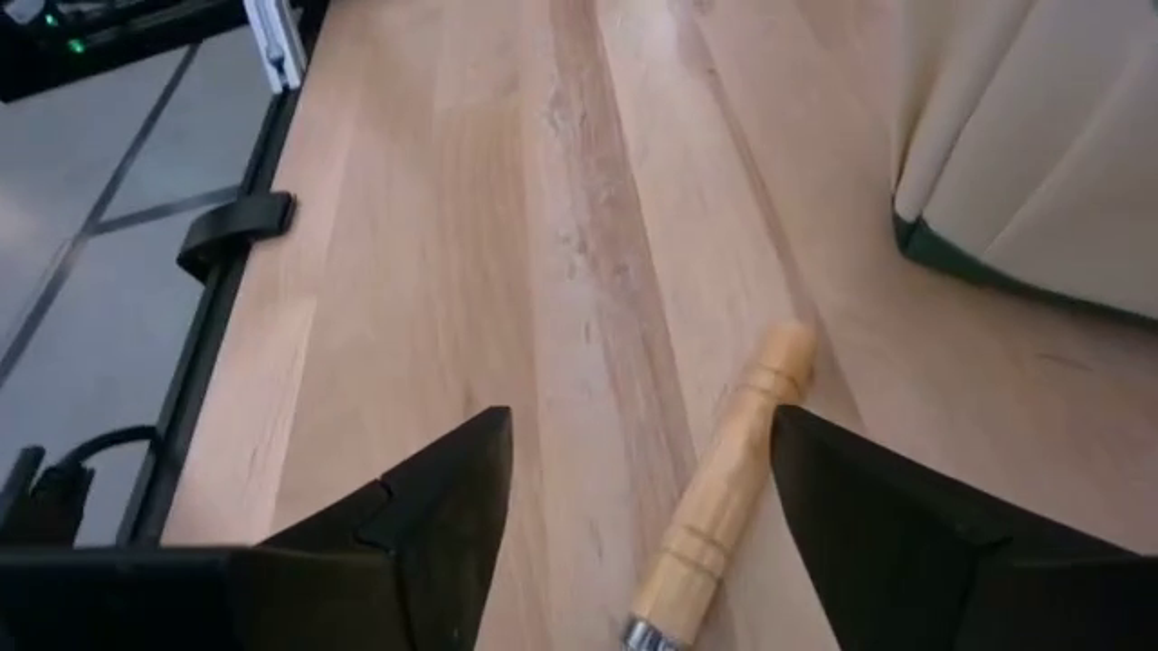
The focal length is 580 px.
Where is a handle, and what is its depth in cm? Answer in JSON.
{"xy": [726, 489], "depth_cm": 15.4}
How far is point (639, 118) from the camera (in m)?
0.265
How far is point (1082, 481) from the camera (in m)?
0.143
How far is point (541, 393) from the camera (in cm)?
19.8
